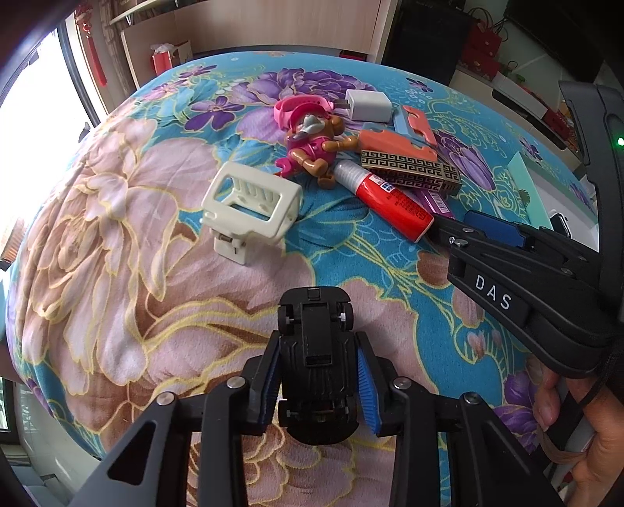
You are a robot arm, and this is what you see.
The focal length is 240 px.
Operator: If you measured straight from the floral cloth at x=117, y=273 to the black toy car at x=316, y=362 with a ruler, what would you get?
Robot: Somewhere around 0.148 m.
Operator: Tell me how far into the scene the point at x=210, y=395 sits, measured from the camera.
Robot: Somewhere near 0.067 m.
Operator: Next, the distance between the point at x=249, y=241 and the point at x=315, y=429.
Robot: It's about 0.101 m.
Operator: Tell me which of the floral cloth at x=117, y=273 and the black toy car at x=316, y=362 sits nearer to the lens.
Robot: The black toy car is nearer.
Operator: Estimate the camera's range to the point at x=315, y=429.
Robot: Roughly 0.091 m from the viewpoint.
